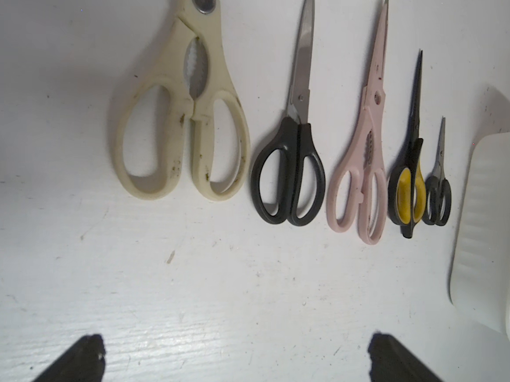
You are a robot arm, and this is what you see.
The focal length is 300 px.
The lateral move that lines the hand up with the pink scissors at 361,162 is eleven centimetres right.
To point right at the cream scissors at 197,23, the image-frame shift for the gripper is up.
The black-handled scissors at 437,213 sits thirty-three centimetres from the gripper's fingertips.
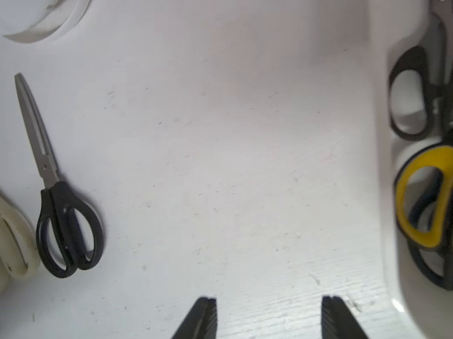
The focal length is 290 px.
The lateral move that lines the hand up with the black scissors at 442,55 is ten centimetres right.
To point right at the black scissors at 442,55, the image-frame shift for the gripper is up.
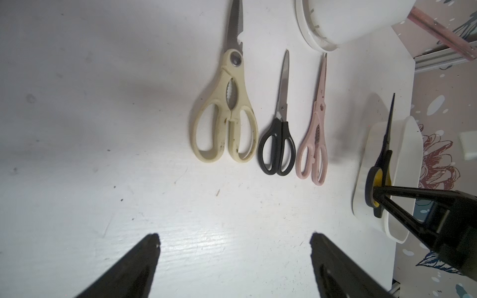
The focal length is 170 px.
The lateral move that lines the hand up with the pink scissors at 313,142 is thirteen centimetres right.
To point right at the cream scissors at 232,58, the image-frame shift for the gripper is up.
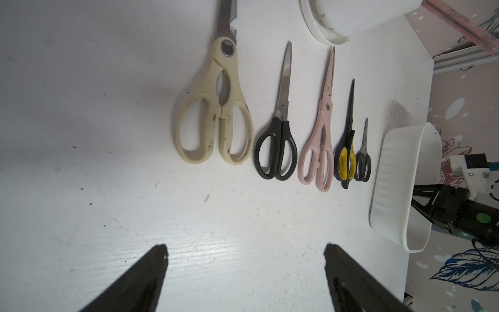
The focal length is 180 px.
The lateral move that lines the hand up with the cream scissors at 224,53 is two centimetres left.
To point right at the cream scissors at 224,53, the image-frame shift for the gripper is up.
